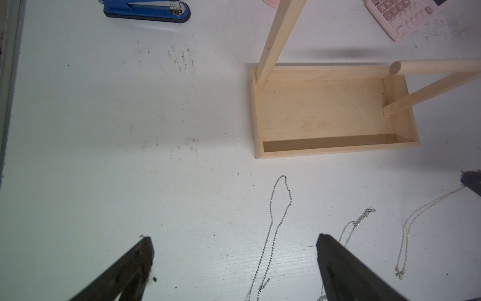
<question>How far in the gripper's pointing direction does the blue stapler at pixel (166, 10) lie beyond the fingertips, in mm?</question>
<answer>About 337 millimetres</answer>
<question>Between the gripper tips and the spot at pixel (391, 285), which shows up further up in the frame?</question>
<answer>The gripper tips</answer>
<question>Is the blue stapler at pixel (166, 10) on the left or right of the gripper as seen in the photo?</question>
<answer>Left</answer>
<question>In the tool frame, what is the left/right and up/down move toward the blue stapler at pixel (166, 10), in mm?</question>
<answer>136 millimetres left; 162 millimetres up</answer>
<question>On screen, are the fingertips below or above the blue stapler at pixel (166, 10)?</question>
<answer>Below</answer>
